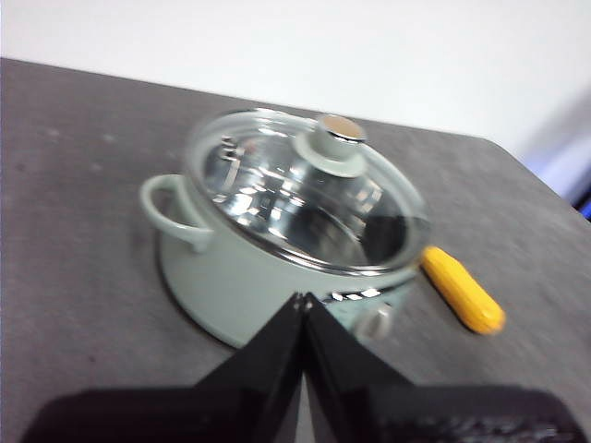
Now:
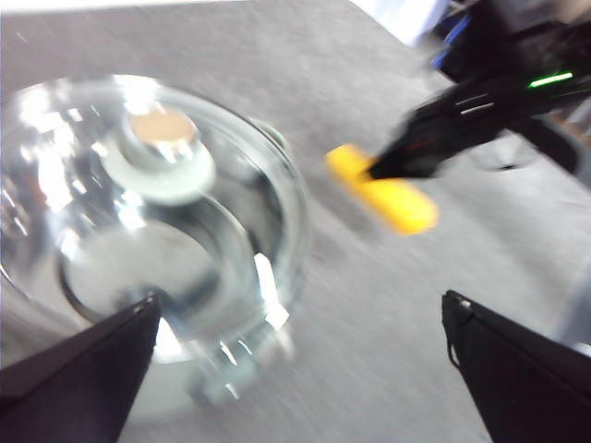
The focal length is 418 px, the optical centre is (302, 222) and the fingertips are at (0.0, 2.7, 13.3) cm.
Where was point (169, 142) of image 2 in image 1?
[343, 134]
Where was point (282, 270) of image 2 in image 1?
[394, 264]
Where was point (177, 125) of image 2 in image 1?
[351, 130]
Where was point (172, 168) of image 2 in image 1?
[338, 153]
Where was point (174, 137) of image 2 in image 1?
[347, 135]
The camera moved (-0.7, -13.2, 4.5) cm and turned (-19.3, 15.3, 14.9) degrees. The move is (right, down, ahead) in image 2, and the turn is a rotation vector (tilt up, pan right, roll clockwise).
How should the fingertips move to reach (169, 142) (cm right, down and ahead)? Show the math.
Same point in image 1: (343, 134)
Lens distortion: small
With the camera's turn undone = (343, 134) rotated by (19.3, -15.3, -14.9) degrees = (180, -27)
Parallax in y = -27 - 142 = -169 px
Pixels from centre = -27 - 222 = -249 px
Depth = (focal length * move down - pixels from centre * move ahead) / parallax = (418 * (-13.2) - (-249) * 4.5) / (-169) = (-5517.6 - (-1120.5)) / (-169) = -4397.1 / (-169) = 26.0 cm
Right of the camera = (x - centre x) * depth / focal length = (169 - 302) * 26.0 / 418 = -8.3 cm
Down from the camera = (y - centre y) * depth / focal length = (142 - 222) * 26.0 / 418 = -5.0 cm
Offset = (right, down, depth) - fingertips = (-8.3, -5.0, 26.0) - (0.0, 2.7, 13.3) = (-8.3, -7.7, 12.7) cm
If I closed now, would that point be between the fingertips? no
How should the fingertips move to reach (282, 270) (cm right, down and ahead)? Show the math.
Same point in image 1: (394, 264)
Lens distortion: small
With the camera's turn undone = (394, 264) rotated by (19.3, -15.3, -14.9) degrees = (271, 112)
Parallax in y = 112 - 270 = -158 px
Pixels from centre = 112 - 222 = -110 px
Depth = (focal length * move down - pixels from centre * move ahead) / parallax = (418 * (-13.2) - (-110) * 4.5) / (-158) = (-5517.6 - (-495)) / (-158) = -5022.6 / (-158) = 31.8 cm
Right of the camera = (x - centre x) * depth / focal length = (282 - 302) * 31.8 / 418 = -1.5 cm
Down from the camera = (y - centre y) * depth / focal length = (270 - 222) * 31.8 / 418 = 3.7 cm
Offset = (right, down, depth) - fingertips = (-1.5, 3.7, 31.8) - (0.0, 2.7, 13.3) = (-1.5, 1.0, 18.5) cm
If I closed now, would that point be between the fingertips? no
